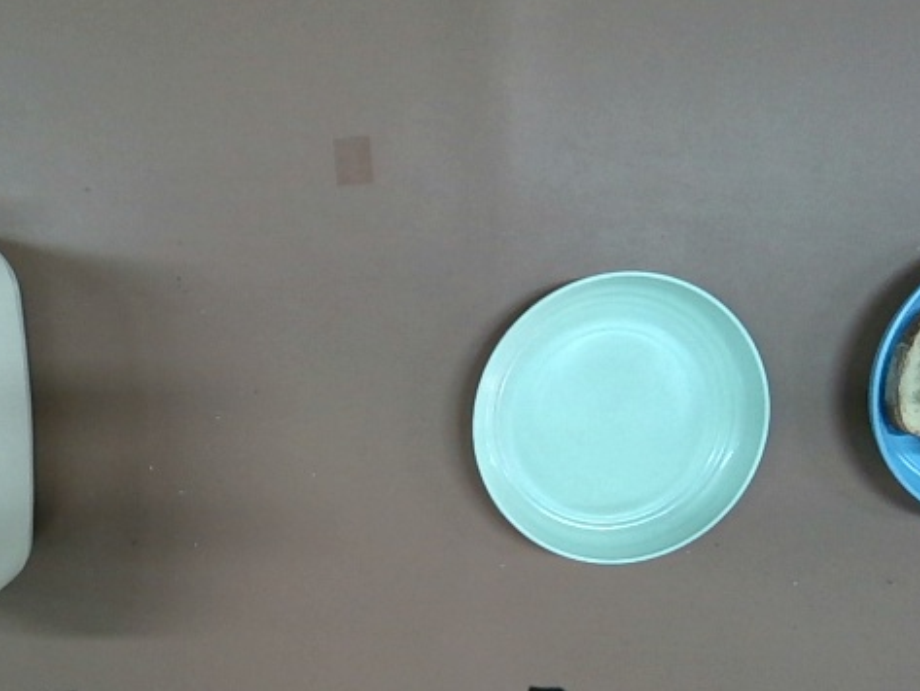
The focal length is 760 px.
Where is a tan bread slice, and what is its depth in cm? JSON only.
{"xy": [915, 366], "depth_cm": 49.8}
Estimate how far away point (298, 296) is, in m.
0.508
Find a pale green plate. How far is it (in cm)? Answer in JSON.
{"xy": [619, 425], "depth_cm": 51.8}
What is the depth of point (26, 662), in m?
0.558
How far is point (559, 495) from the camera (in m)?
0.525
